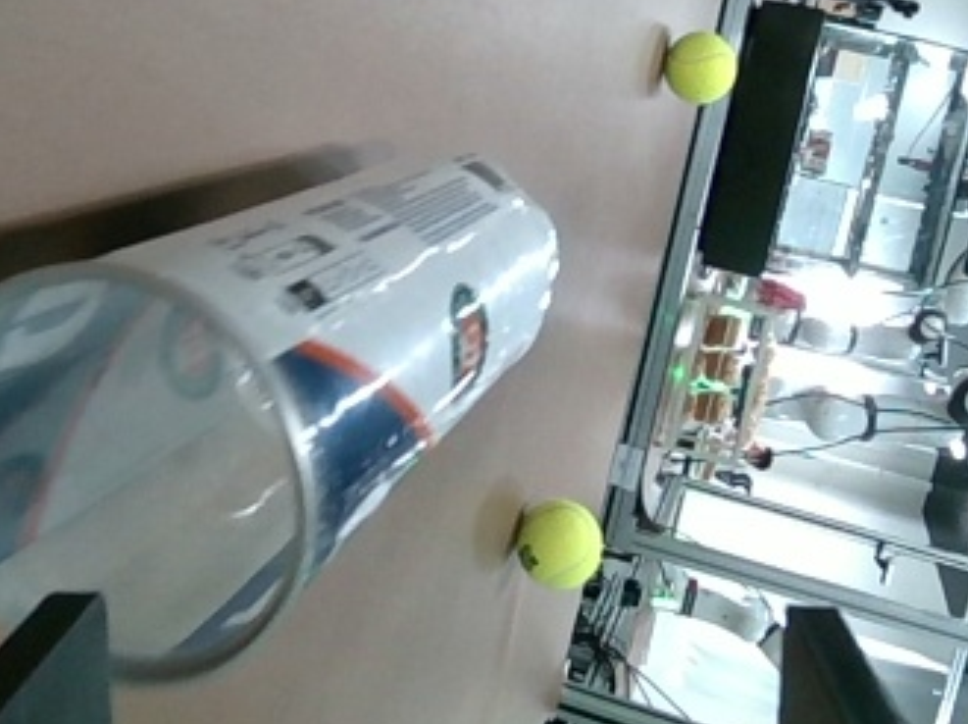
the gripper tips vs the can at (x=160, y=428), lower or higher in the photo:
lower
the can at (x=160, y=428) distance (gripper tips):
3.4 in
